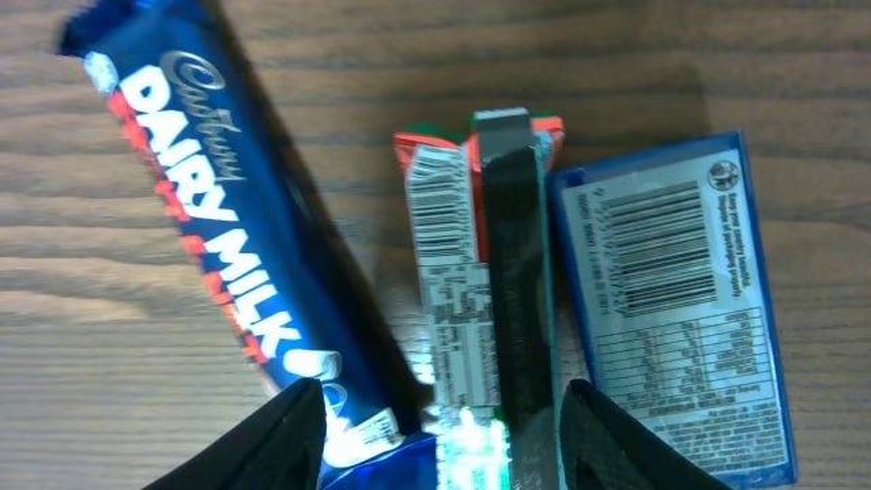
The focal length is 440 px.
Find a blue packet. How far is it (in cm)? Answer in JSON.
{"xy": [655, 208], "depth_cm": 8.9}
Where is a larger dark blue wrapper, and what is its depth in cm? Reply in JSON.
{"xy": [150, 45], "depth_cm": 10.0}
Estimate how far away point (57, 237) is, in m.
0.134
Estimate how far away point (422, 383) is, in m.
0.126
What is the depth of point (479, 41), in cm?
11.0
